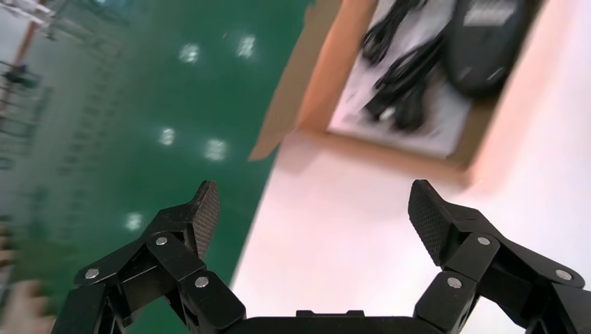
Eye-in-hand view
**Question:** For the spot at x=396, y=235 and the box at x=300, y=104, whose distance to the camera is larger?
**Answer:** The box at x=300, y=104

